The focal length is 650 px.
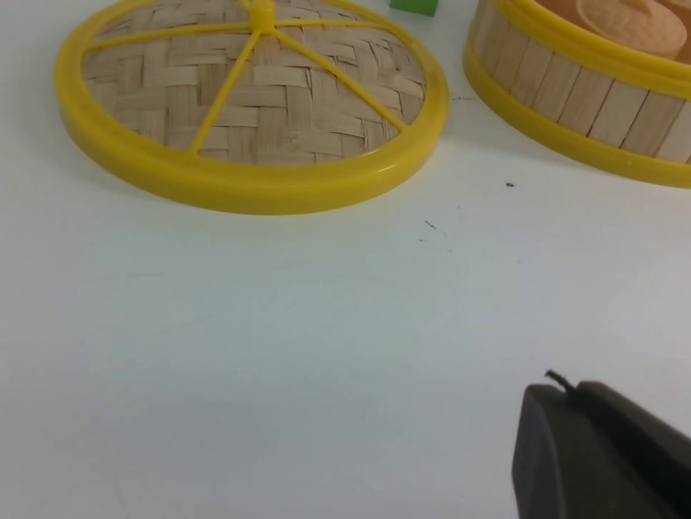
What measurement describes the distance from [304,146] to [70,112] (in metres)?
0.121

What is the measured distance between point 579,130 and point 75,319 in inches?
11.95

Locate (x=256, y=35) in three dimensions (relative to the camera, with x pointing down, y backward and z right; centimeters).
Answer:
(-12.2, -35.5, -4.9)

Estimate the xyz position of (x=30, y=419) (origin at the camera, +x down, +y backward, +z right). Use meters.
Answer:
(0.058, -0.231, -0.114)

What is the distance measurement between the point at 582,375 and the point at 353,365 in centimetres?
10.1

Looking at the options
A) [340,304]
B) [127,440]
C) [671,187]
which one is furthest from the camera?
[671,187]

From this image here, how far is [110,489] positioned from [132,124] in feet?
0.589

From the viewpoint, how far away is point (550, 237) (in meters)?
0.354

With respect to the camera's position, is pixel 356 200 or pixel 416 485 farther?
pixel 356 200

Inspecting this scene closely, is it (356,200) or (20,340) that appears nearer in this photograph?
(20,340)

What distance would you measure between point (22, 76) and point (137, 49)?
88 mm

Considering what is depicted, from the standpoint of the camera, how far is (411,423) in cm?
25.6

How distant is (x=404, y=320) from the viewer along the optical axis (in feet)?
0.965

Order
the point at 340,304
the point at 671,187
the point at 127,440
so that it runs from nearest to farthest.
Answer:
the point at 127,440
the point at 340,304
the point at 671,187

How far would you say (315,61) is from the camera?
1.173 feet

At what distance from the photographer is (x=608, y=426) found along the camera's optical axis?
10.1 centimetres

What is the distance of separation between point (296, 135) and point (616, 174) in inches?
8.06

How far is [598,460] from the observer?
0.304ft

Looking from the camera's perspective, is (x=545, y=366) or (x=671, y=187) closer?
(x=545, y=366)

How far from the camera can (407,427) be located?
0.255 meters

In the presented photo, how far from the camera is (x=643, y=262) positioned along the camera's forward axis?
0.350 metres

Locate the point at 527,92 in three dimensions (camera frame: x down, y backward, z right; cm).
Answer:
(-10.2, -40.6, 11.1)

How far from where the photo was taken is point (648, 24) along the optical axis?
1.205ft
